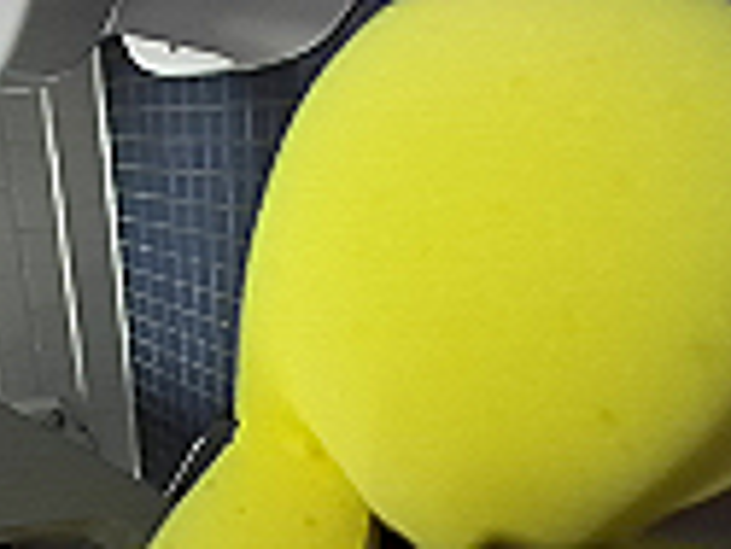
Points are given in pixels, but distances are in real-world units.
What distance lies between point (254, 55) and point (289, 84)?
62 mm

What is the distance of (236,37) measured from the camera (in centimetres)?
60.9

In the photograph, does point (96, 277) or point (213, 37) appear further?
point (96, 277)

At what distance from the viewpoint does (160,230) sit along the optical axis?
95.5cm

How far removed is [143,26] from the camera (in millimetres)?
539

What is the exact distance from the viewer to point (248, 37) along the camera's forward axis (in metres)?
0.61

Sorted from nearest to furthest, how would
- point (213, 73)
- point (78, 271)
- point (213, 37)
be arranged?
point (213, 37), point (213, 73), point (78, 271)

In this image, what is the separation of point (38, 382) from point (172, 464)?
1.083 feet

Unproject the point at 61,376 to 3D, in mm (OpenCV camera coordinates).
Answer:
(-631, 213, 1021)

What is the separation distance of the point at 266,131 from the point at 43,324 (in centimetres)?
62.9

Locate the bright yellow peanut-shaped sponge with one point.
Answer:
(546, 277)

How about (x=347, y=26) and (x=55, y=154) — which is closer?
(x=347, y=26)

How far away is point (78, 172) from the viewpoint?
3.218 feet

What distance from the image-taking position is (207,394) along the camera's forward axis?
38.05 inches

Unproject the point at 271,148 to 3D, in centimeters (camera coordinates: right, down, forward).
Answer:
(-13.7, -18.3, 73.8)

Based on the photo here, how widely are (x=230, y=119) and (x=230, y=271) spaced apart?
0.25m

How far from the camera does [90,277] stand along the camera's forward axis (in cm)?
103.3

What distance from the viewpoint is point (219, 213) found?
0.84 meters
